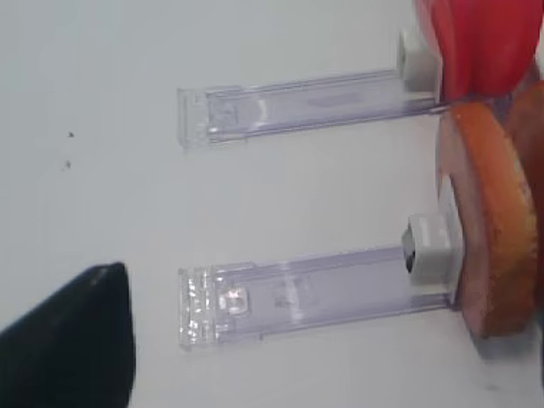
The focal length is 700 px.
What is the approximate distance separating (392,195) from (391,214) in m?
0.01

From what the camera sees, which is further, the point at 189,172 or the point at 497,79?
the point at 189,172

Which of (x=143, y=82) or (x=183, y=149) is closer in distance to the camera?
(x=183, y=149)

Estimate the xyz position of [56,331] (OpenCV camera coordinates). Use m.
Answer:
(-0.028, 0.016, 0.097)

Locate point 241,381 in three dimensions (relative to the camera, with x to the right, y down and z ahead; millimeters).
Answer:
(-13, 77, 322)

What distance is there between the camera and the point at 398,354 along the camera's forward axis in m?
0.32

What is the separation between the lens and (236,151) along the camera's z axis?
0.39 meters

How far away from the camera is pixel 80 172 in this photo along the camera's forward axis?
390 mm

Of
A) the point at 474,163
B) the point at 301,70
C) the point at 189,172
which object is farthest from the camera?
the point at 301,70

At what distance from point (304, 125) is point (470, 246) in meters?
0.14

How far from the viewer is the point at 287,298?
1.112 feet

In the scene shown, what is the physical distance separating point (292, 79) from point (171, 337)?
0.16 m

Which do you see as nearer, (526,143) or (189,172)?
(526,143)

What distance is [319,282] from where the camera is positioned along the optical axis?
1.117ft

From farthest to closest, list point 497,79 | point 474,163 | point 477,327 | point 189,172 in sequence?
point 189,172
point 497,79
point 477,327
point 474,163

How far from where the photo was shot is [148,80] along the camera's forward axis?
1.375ft

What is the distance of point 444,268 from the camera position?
0.30 meters

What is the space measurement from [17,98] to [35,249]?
10.5 centimetres

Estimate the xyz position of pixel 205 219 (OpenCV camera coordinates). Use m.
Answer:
(-0.034, 0.008, 0.366)

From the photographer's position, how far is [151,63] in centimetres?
42.5

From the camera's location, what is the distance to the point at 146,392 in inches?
12.83

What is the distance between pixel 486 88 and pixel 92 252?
0.708 feet

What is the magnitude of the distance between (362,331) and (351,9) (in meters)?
0.21
